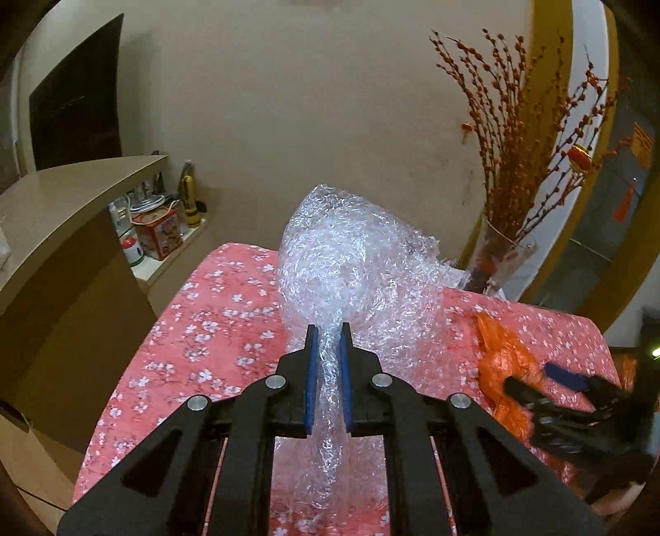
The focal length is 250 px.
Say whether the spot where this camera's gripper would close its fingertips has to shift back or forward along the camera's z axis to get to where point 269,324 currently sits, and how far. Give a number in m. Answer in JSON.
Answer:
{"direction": "forward", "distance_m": 0.097}

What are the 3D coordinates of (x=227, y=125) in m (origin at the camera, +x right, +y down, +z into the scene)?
(-0.322, -0.452, 0.673)

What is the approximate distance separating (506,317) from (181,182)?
979 millimetres

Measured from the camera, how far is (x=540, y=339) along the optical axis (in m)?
0.246

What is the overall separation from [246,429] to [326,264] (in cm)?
9.4

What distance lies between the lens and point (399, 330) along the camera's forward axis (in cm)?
13.9

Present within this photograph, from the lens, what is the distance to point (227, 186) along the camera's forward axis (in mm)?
815

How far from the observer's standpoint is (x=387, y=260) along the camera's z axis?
14.9 cm

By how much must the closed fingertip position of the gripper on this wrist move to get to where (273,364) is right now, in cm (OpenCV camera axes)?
(-4.6, 4.5, 6.6)

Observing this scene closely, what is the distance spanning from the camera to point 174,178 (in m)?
0.818

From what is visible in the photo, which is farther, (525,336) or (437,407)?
(525,336)

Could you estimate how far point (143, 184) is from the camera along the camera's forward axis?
73.3 centimetres

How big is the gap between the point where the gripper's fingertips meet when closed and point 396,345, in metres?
0.039

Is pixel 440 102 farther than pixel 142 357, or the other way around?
pixel 440 102

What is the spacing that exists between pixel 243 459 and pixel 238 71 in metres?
0.846

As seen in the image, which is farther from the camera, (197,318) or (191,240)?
(191,240)

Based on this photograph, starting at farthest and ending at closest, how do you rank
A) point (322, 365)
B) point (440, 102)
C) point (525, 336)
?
point (440, 102) → point (525, 336) → point (322, 365)

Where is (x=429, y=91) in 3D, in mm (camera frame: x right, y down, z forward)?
(266, -472, 520)

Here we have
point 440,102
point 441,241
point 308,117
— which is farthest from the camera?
point 441,241

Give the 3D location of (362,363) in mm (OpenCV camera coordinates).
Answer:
(12, 33, 84)

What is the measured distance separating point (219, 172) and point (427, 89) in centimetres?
71.2

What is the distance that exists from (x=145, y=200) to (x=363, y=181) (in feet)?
2.513

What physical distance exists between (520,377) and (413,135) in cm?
64.5

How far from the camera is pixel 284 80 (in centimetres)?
56.4

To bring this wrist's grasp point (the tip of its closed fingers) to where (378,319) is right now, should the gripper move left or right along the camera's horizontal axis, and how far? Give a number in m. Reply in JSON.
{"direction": "right", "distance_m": 0.027}

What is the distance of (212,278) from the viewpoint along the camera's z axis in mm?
260

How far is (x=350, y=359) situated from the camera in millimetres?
86
